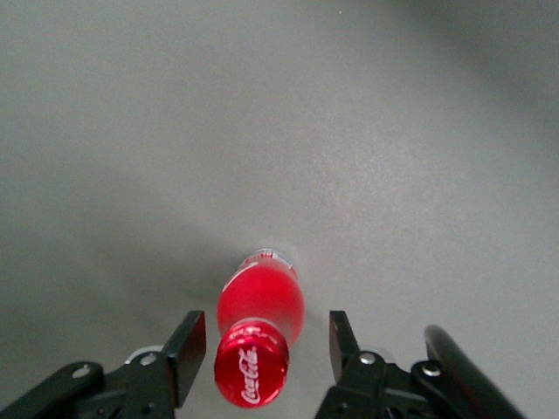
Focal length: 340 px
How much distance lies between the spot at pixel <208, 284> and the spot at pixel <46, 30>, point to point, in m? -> 0.264
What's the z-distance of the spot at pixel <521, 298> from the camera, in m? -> 0.307
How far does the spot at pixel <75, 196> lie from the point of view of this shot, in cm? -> 29.2
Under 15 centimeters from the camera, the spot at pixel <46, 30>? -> no
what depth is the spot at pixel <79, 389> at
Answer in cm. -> 9.3
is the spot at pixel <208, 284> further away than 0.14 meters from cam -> yes
